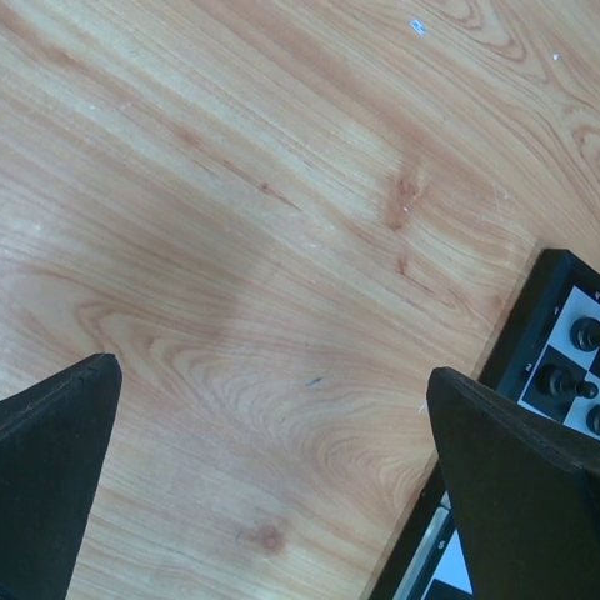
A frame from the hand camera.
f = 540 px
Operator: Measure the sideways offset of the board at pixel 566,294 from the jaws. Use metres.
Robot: About 0.146 metres right, I think.
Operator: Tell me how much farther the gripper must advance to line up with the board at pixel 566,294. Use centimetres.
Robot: The board at pixel 566,294: 9.8 centimetres.
